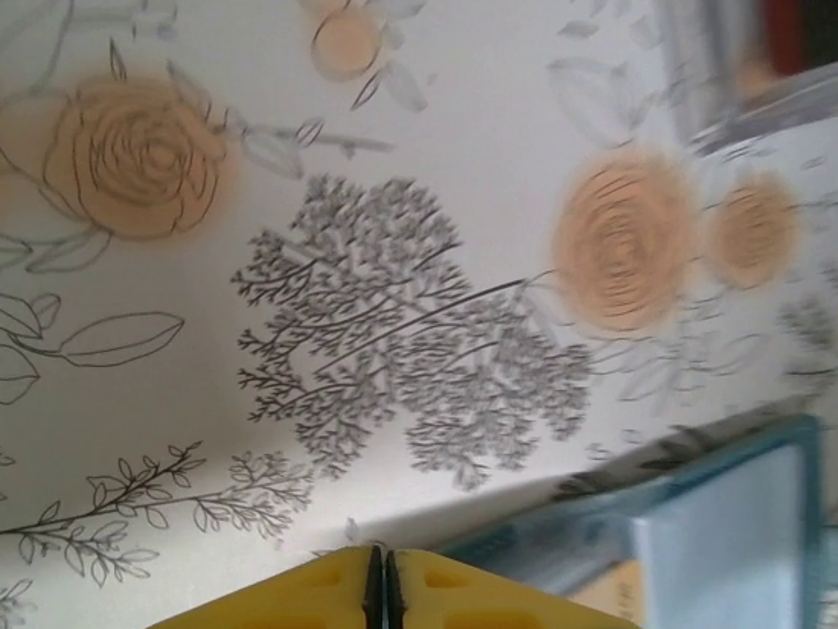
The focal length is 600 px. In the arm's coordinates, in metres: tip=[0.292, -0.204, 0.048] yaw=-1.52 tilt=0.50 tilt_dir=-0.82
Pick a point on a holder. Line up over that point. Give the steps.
Holder: at (726, 530)
Going straight down, the gripper lands at: (329, 506)
Offset right in the picture ≈ 0.105 m
Offset up in the picture ≈ -0.021 m
Picture right, in the arm's axes = (cos(yaw), sin(yaw)) = (cos(-1.52), sin(-1.52)) = (0.051, -0.999)
Picture up, in the arm's axes = (-sin(yaw), cos(yaw)) = (0.999, 0.051)
Move = offset right * picture right + offset up * picture up = 0.105 * (0.051, -0.999) + (-0.021) * (0.999, 0.051) = (-0.016, -0.106) m
Goal = tip + move = (0.292, -0.204) + (-0.016, -0.106) = (0.276, -0.310) m
Distance to move = sqrt((-0.016)^2 + (-0.106)^2) = 0.107 m
Already lined up (within 0.02 m)? 0.107 >= 0.02, so no
